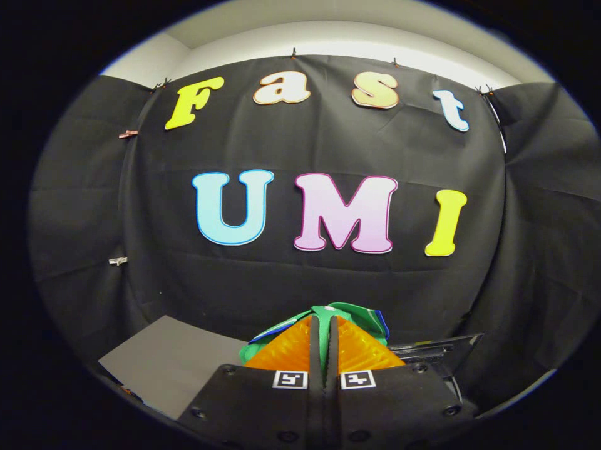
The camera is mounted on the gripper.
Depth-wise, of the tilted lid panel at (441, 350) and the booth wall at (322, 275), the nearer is the tilted lid panel.
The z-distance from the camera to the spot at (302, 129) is 69.6 cm.
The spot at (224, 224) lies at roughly 76.3 cm from the camera.
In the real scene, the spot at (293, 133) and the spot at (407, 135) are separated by 44.6 cm, point to point.
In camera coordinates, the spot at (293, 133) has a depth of 70.0 cm.
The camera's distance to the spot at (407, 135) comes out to 65.6 cm.
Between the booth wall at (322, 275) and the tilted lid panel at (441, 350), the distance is 52.5 cm.
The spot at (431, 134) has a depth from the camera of 64.3 cm.
